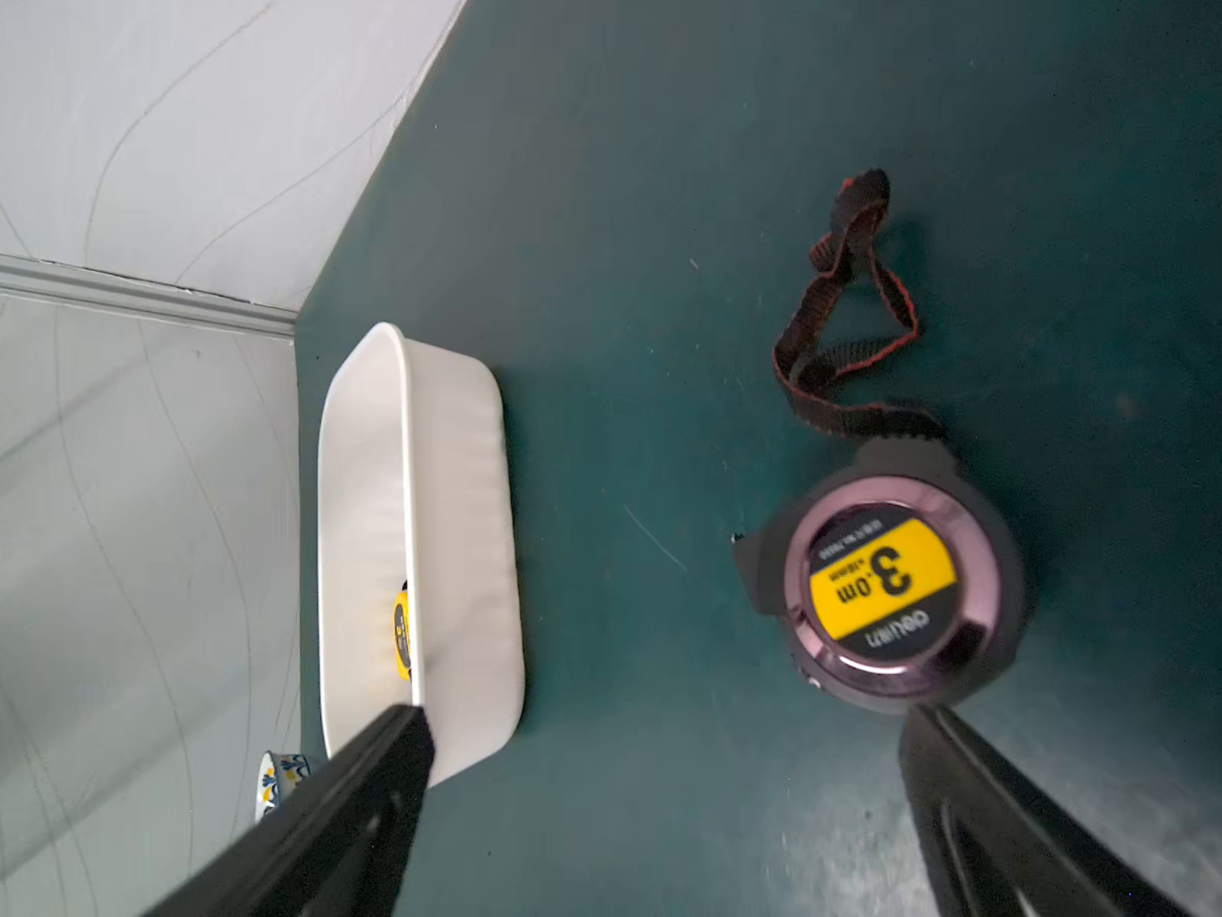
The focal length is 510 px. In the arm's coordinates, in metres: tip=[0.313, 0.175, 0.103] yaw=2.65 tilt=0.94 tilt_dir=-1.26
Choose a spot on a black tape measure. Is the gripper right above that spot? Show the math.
Black tape measure: at (884, 571)
Where the gripper would land: (809, 674)
Gap right in the picture ≈ 0.020 m
Gap up in the picture ≈ 0.027 m
Picture right, in the arm's axes = (cos(yaw), sin(yaw)) = (cos(2.65), sin(2.65)) = (-0.882, 0.472)
Picture up, in the arm's axes = (-sin(yaw), cos(yaw)) = (-0.472, -0.882)
Move = gap right × picture right + gap up × picture up = 0.020 × (-0.882, 0.472) + 0.027 × (-0.472, -0.882) = (-0.030, -0.014) m
Target = tip + move = (0.313, 0.175) + (-0.030, -0.014) = (0.283, 0.161) m
Length of the move = √((-0.030)² + (-0.014)²) = 0.033 m
Lined up (within 0.02 m)? 0.033 ≥ 0.02, so no
